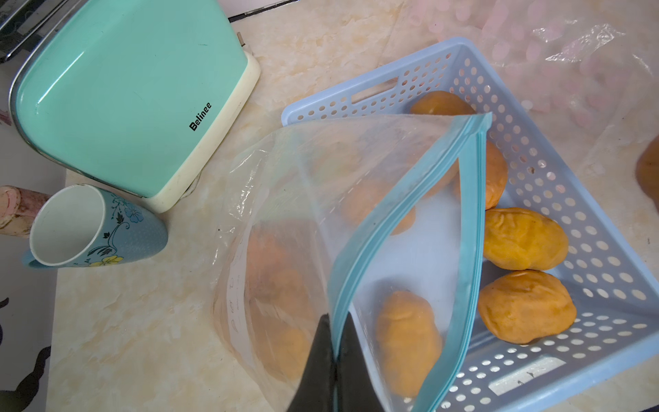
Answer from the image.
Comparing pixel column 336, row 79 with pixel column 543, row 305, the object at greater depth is pixel column 336, row 79.
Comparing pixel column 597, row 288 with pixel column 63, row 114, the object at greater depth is pixel column 597, row 288.
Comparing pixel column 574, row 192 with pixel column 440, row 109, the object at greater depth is pixel column 440, row 109.
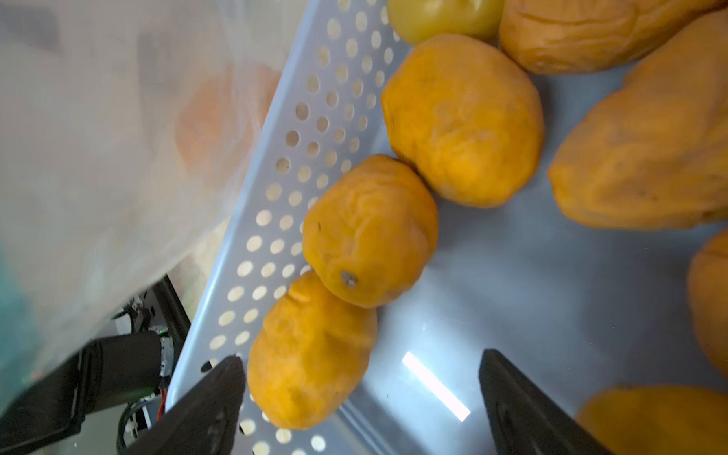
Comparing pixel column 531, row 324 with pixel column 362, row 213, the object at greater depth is pixel column 531, row 324.
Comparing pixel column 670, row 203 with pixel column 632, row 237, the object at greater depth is pixel column 632, row 237.
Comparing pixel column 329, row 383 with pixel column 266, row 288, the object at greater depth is pixel column 266, row 288.
